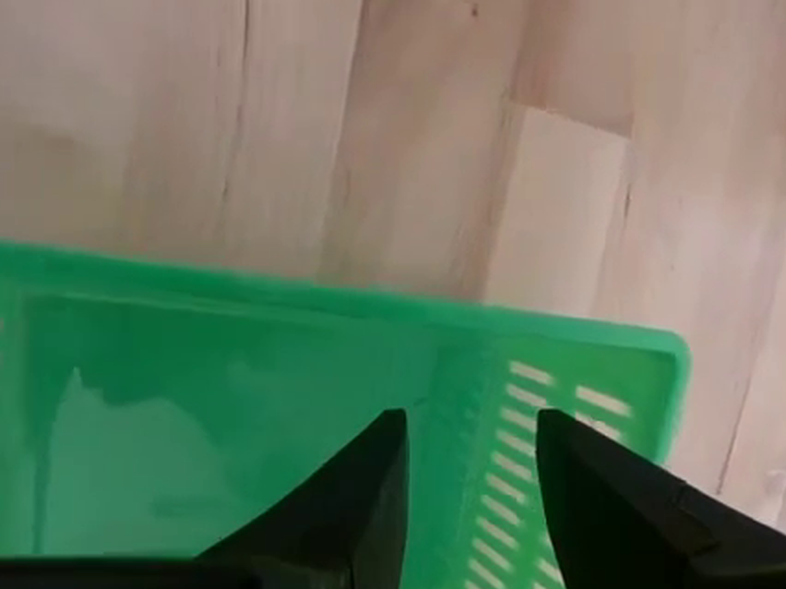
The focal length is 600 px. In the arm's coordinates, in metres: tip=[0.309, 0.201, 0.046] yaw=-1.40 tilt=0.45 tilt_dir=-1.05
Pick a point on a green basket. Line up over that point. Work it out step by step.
Green basket: pixel (98, 401)
Where the gripper would land: (375, 356)
Error right in the image: about -0.067 m
Error up in the image: about -0.004 m
Image right, in the arm's axes = (cos(yaw), sin(yaw)) = (cos(-1.40), sin(-1.40)) = (0.170, -0.985)
Image up, in the arm's axes = (-sin(yaw), cos(yaw)) = (0.985, 0.170)
Move = error right * image right + error up * image up = -0.067 * (0.170, -0.985) + (-0.004) * (0.985, 0.170) = (-0.015, 0.065) m
Goal = tip + move = (0.309, 0.201) + (-0.015, 0.065) = (0.294, 0.266) m
Distance to move = sqrt((-0.015)^2 + 0.065^2) = 0.067 m
Lined up already (within 0.02 m)? 0.067 >= 0.02, so no
